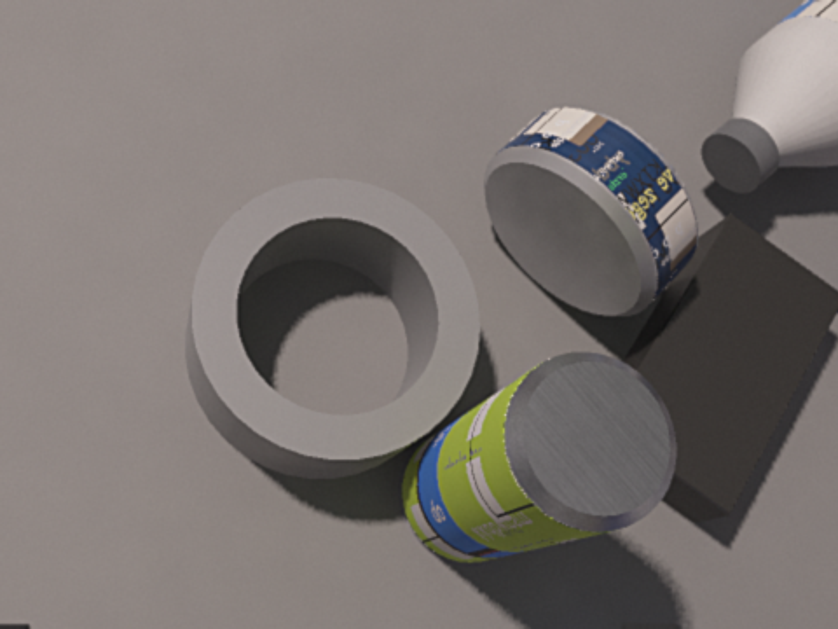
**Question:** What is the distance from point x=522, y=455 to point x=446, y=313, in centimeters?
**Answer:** 10.9

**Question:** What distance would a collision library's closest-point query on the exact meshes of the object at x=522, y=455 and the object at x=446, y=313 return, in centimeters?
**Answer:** 0.4

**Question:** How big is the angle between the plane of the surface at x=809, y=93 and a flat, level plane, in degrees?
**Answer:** 32

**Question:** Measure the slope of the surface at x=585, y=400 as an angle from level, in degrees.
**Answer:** 0

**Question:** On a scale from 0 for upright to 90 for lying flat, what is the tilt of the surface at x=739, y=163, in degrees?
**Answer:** 0

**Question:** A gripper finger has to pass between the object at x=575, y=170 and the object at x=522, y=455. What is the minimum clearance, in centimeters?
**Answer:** 6.3

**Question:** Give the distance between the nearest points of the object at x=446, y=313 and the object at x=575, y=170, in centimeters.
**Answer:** 3.6

